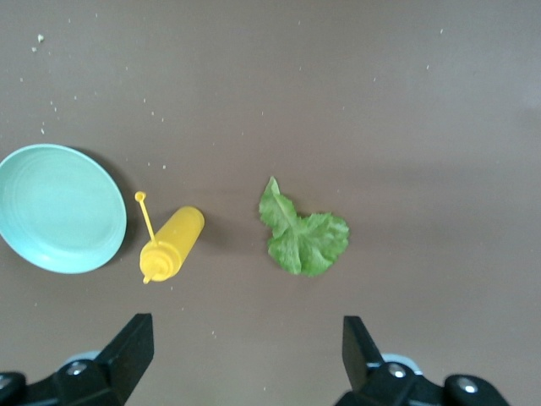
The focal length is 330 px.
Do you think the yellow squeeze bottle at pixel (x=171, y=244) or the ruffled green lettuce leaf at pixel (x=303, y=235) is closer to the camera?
yellow squeeze bottle
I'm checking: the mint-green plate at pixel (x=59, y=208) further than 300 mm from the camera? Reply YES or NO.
YES
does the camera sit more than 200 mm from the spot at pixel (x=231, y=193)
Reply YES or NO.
YES
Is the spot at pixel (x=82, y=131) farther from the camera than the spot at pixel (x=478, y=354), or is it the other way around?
spot at pixel (x=478, y=354)
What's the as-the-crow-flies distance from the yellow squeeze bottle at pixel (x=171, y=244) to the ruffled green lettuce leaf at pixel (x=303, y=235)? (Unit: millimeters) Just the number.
205
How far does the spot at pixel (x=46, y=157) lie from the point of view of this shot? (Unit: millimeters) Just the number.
467
